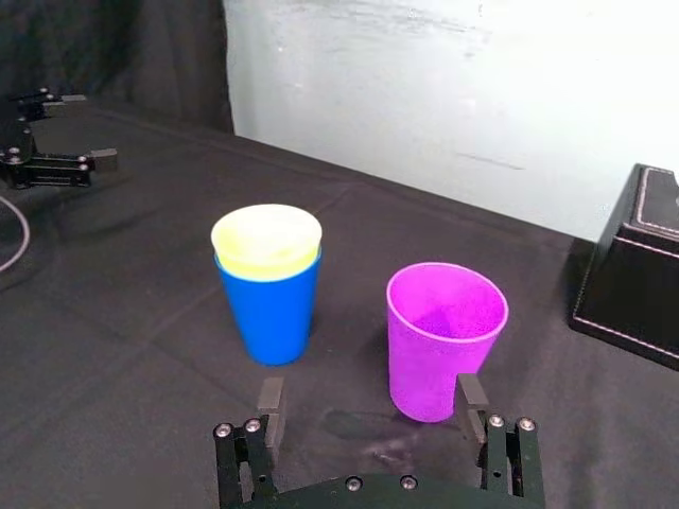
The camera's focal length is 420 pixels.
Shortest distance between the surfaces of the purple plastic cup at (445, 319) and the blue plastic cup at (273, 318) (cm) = 4.3 centimetres
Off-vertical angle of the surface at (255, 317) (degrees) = 6 degrees
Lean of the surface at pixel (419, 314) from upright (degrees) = 5 degrees
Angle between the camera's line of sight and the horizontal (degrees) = 36 degrees
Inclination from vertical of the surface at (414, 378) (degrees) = 7 degrees
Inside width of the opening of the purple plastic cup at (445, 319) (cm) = 6.0 centimetres
